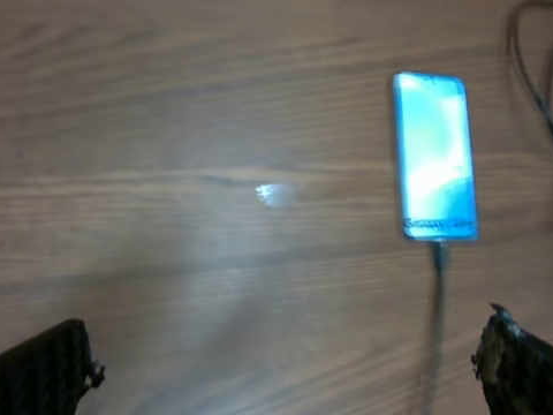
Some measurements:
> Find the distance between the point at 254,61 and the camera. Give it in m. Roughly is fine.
0.33
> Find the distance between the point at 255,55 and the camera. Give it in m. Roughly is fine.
0.33
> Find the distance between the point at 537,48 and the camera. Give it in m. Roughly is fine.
0.41
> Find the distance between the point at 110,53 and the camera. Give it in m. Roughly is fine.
0.30
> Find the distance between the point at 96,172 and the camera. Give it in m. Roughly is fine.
0.28
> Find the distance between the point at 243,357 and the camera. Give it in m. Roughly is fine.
0.29
